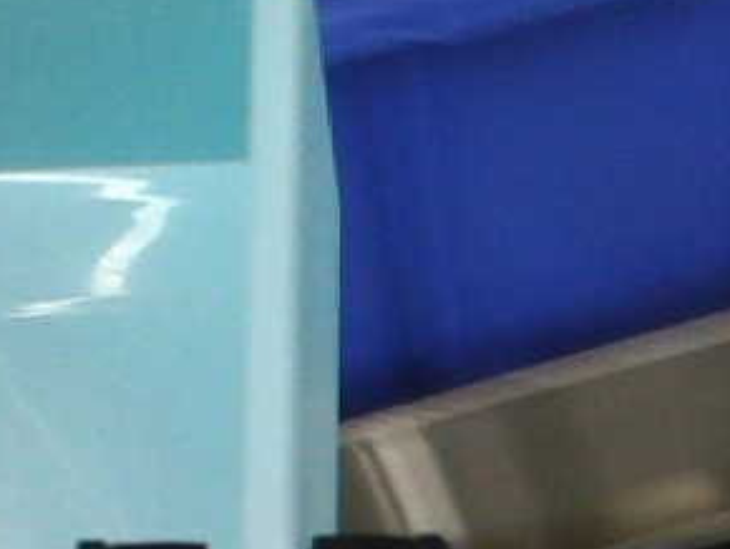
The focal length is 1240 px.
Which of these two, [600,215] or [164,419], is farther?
[600,215]

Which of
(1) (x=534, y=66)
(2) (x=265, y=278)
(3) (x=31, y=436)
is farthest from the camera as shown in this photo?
(1) (x=534, y=66)

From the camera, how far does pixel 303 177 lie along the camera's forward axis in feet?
0.454

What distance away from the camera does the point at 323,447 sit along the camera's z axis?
0.476 feet

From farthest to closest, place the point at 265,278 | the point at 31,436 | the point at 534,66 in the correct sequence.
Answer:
the point at 534,66 > the point at 31,436 > the point at 265,278

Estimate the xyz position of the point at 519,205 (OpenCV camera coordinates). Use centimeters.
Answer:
(5.5, -2.5, 45.6)

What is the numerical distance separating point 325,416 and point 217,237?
3.43 inches

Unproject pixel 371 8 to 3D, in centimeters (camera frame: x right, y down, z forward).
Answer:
(0.2, -8.3, 39.2)

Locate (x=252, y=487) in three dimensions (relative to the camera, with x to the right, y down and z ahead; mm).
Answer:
(-10, 19, 112)

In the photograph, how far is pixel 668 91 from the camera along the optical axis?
44.1 centimetres

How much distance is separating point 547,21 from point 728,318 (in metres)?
0.151

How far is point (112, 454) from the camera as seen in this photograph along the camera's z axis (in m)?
0.213

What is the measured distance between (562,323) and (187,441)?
294 millimetres

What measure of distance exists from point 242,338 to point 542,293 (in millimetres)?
271

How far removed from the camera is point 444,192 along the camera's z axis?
0.445 metres

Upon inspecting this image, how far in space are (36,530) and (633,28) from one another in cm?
28.7

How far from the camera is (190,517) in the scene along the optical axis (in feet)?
0.684

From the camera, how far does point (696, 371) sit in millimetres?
493

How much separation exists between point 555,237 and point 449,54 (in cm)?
9.2

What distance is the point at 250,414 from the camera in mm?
119

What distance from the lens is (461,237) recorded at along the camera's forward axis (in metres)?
0.459

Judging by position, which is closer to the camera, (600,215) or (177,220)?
(177,220)

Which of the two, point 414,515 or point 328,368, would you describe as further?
point 414,515
